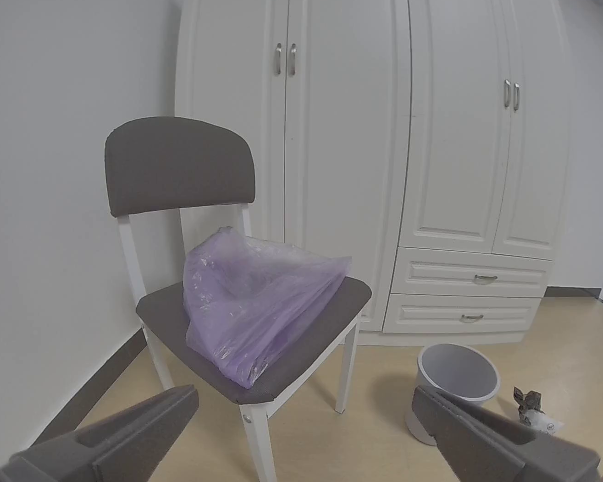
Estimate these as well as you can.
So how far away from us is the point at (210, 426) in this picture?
It's 0.537 m away.

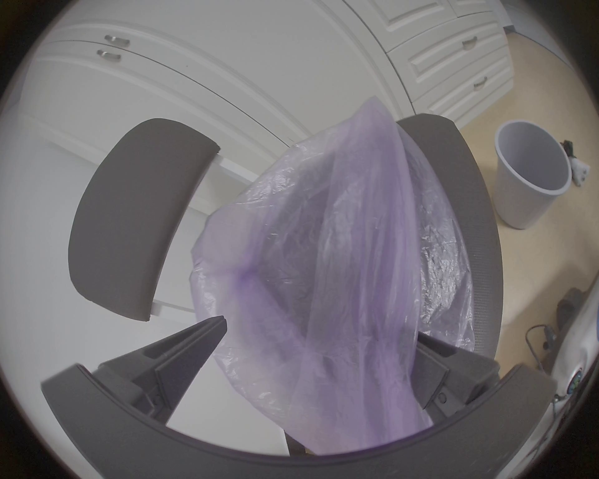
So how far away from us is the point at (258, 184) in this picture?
It's 0.210 m away.

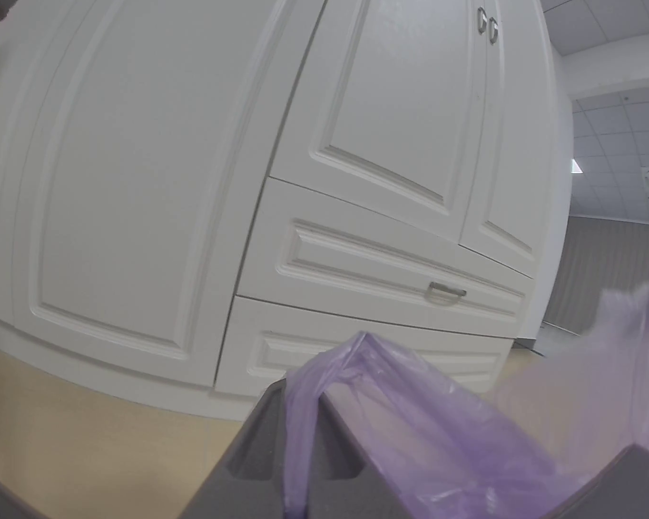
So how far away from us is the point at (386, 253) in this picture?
It's 0.424 m away.

